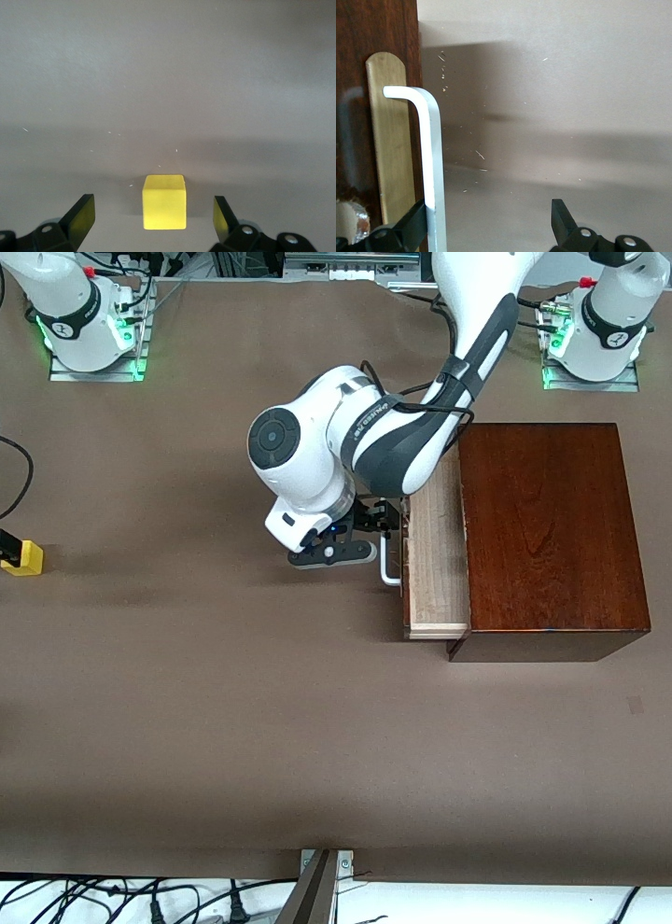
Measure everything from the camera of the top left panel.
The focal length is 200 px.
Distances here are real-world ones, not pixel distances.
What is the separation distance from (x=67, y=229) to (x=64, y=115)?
0.610 feet

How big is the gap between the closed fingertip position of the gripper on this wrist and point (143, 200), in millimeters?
70

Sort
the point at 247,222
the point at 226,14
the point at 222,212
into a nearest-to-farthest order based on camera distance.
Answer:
the point at 222,212 → the point at 226,14 → the point at 247,222

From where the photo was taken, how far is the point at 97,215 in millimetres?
284

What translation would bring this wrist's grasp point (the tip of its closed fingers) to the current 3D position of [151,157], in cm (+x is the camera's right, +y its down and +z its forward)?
(-1.3, -1.9, 10.9)

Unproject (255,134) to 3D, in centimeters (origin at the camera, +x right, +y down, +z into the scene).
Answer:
(11.4, 1.0, 26.8)

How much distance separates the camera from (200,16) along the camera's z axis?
0.813ft

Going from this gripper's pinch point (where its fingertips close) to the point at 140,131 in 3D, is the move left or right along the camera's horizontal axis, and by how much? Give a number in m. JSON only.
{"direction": "left", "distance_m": 0.026}

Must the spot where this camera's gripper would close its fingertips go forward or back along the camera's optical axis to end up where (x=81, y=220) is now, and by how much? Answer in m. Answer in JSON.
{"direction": "back", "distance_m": 0.037}

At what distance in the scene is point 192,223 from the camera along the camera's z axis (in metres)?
0.29

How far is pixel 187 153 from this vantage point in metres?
0.27

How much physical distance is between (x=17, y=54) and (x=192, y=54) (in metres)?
0.22

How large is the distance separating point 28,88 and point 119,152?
5.60 inches

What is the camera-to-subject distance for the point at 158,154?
0.27 meters

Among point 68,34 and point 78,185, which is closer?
point 68,34

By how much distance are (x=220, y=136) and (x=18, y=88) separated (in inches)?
10.59

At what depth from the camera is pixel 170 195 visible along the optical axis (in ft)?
0.74

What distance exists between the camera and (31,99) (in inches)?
10.28

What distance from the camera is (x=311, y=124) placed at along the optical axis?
267mm

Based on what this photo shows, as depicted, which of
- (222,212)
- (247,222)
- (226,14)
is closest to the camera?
(222,212)

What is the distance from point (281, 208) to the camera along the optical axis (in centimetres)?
28.3

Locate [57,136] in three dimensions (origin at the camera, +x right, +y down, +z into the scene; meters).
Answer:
(-0.148, 0.013, 0.268)

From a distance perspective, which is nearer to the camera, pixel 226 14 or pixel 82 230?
pixel 82 230

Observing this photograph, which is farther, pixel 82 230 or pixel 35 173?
pixel 35 173

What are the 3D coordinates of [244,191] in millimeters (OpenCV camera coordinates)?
(104, 90, 280)

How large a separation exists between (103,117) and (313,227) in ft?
1.08

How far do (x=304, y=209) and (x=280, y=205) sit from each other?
0.116ft
